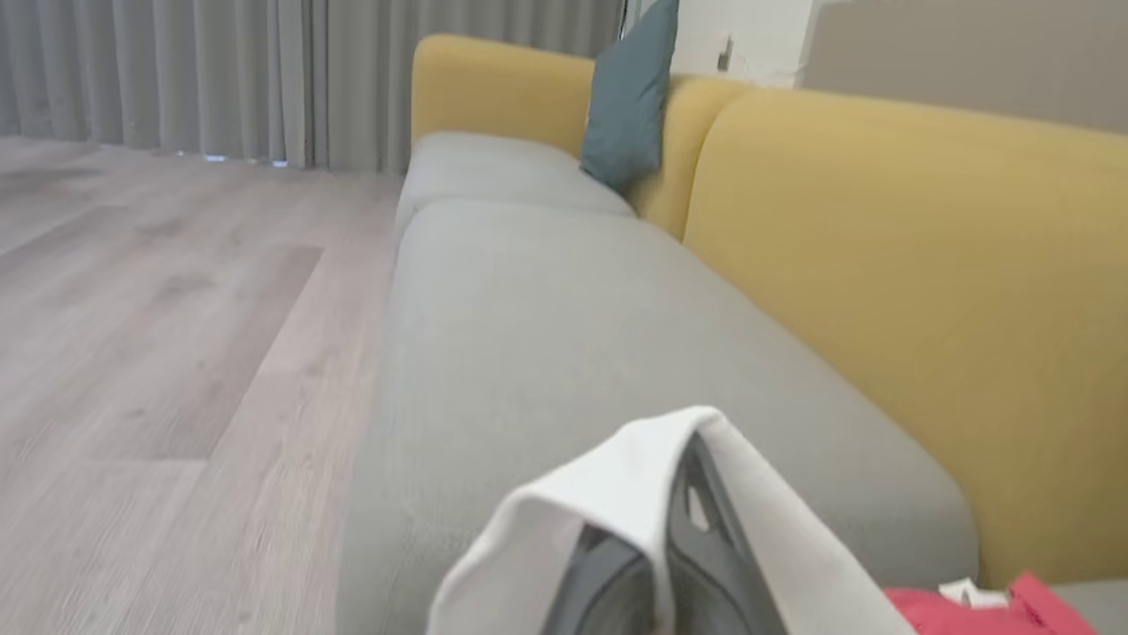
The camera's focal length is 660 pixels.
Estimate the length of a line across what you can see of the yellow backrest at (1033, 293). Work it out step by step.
Actual size ≈ 47.4 cm
Endpoints: (987, 576), (1061, 128)
Apparent size = sqrt((1061 - 987)^2 + (576 - 128)^2) = 454 px
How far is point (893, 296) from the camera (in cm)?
81.0
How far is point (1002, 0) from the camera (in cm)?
105.6
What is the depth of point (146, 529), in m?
0.84
